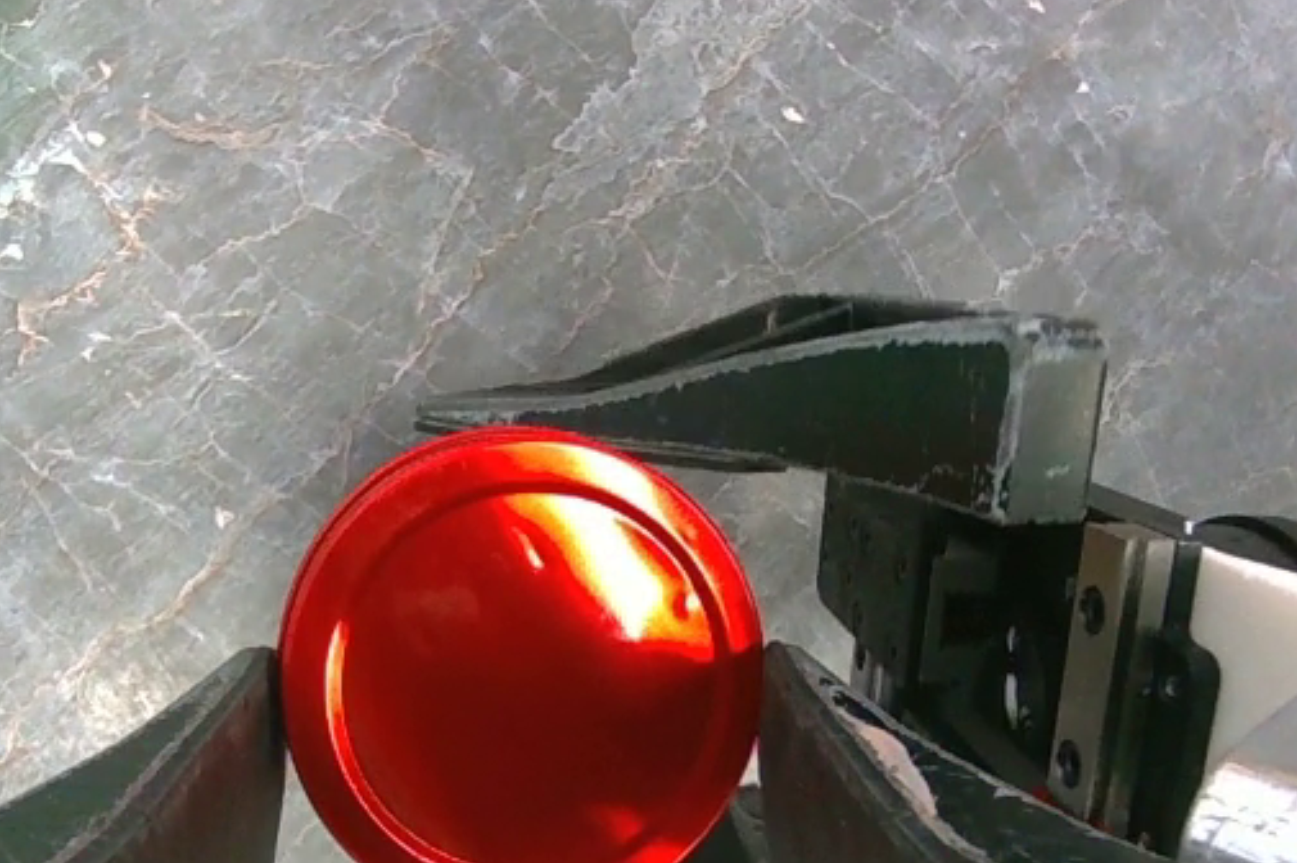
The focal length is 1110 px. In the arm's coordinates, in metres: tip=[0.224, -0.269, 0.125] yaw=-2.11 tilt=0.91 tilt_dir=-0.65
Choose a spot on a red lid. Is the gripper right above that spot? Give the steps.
Red lid: at (522, 669)
Spot straight below the gripper: (521, 676)
Gap right in the picture ≈ -0.001 m
Gap up in the picture ≈ 0.002 m
Picture right, in the arm's axes = (cos(yaw), sin(yaw)) = (cos(-2.11), sin(-2.11)) = (-0.513, -0.858)
Picture up, in the arm's axes = (-sin(yaw), cos(yaw)) = (0.858, -0.513)
Move = gap right × picture right + gap up × picture up = -0.001 × (-0.513, -0.858) + 0.002 × (0.858, -0.513) = (0.002, 0.000) m
Target = tip + move = (0.224, -0.269) + (0.002, 0.000) = (0.226, -0.269) m
Distance to move = √(0.002² + 0.000²) = 0.002 m
Lined up (within 0.02 m)? 0.002 < 0.02, so yes
